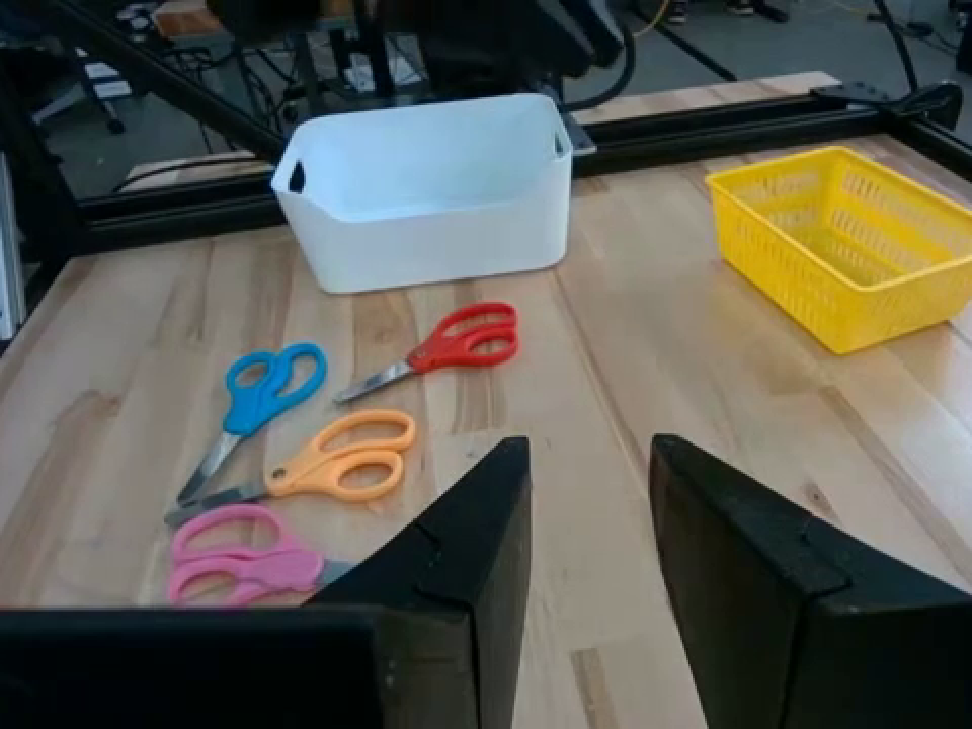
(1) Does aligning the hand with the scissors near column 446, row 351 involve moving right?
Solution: Nope
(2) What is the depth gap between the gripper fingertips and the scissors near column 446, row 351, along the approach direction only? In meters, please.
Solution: 0.277
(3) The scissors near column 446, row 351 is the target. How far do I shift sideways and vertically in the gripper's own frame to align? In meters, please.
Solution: left by 0.067 / down by 0.079
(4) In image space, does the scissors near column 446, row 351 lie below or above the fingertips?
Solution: Above
